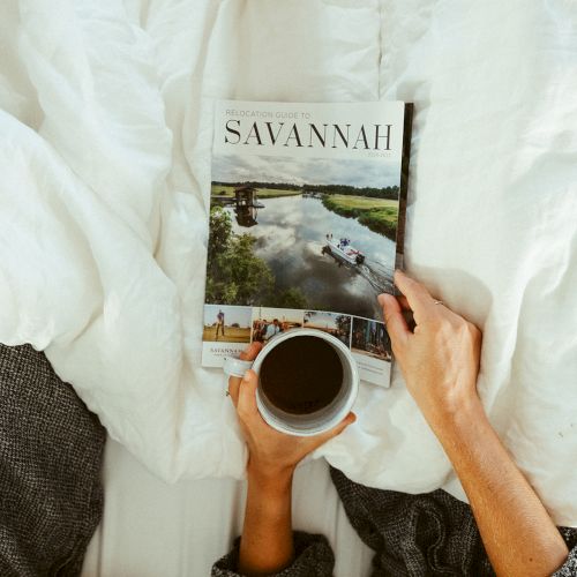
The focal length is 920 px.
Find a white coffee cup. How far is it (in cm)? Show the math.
Pixel: (315, 417)
Opposite edges: (223, 368), (354, 401)
Apparent size = sqrt((354 - 223)^2 + (401 - 368)^2) = 135 px
True size ≈ 11.7 cm
Depth = focal length * true size / apparent size = 920 * 11.7 / 135 = 79.7 cm
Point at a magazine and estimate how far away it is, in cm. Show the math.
Pixel: (306, 225)
Opposite edges: (287, 329), (324, 105)
Apparent size = sqrt((324 - 287)^2 + (329 - 105)^2) = 227 px
True size ≈ 21.6 cm
Depth = focal length * true size / apparent size = 920 * 21.6 / 227 = 87.5 cm
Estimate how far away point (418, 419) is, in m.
0.85
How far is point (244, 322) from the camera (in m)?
0.88
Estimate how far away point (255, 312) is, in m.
0.88
